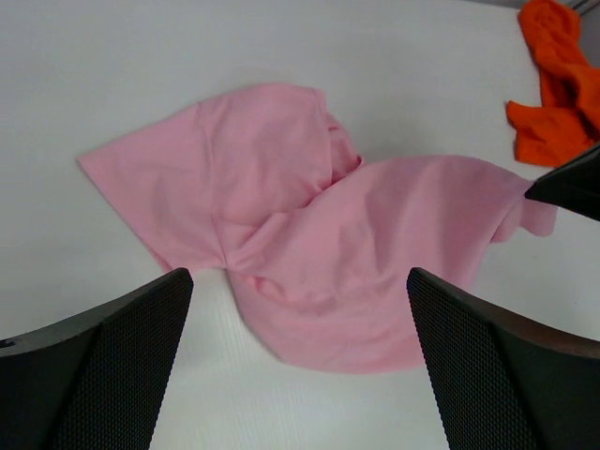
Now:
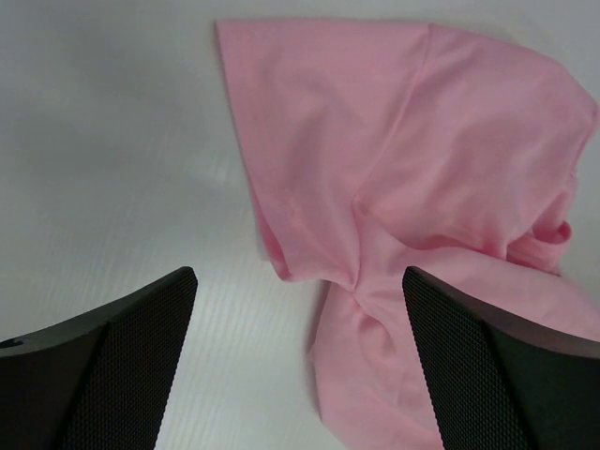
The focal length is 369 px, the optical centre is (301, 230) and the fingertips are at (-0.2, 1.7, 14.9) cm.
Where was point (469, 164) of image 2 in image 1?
[266, 156]
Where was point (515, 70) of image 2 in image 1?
[257, 98]
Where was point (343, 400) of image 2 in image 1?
[283, 337]
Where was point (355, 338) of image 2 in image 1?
[257, 295]
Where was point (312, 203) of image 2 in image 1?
[180, 228]
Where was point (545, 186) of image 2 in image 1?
[319, 142]
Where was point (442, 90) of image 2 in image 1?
[226, 128]
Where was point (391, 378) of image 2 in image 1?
[301, 304]
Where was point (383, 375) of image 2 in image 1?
[294, 305]
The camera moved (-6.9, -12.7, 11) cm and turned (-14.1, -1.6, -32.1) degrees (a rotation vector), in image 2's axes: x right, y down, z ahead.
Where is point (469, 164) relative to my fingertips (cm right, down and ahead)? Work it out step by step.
Same point in image 1: (266, 156)
Lens distortion: small
Without the rotation = (266, 156) rotated by (14.1, 1.6, 32.1) degrees = (348, 54)
Shift in x = 348 - 469 = -121 px
Pixels from centre = 348 - 301 = 47 px
Depth = (focal length × move right - pixels from centre × move ahead) / shift = (369 × (-6.9) - 47 × 11) / (-121) = (-2546.1 - 517) / (-121) = -3063.1 / (-121) = 25.3 cm
Right of the camera = (x - centre x) × depth / focal length = (469 - 301) × 25.3 / 369 = 11.5 cm
Down from the camera = (y - centre y) × depth / focal length = (164 - 230) × 25.3 / 369 = -4.5 cm
From the fingertips = (right, down, depth) - fingertips = (11.5, -4.5, 25.3) - (-0.2, 1.7, 14.9) = (11.7, -6.2, 10.4) cm
Would closing now pinch that exact spot? no
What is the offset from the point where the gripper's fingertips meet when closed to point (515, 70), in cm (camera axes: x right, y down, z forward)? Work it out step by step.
Same point in image 1: (257, 98)
Lens distortion: small
Without the rotation = (257, 98) rotated by (14.1, 1.6, 32.1) degrees = (376, -13)
Shift in x = 376 - 515 = -139 px
Pixels from centre = 376 - 301 = 75 px
Depth = (focal length × move right - pixels from centre × move ahead) / shift = (369 × (-6.9) - 75 × 11) / (-139) = (-2546.1 - 825) / (-139) = -3371.1 / (-139) = 24.3 cm
Right of the camera ≈ 14.2 cm
Down from the camera ≈ -10.7 cm
From the fingertips = (right, down, depth) - fingertips = (14.2, -10.7, 24.3) - (-0.2, 1.7, 14.9) = (14.4, -12.4, 9.4) cm
Would closing now pinch that exact spot? no
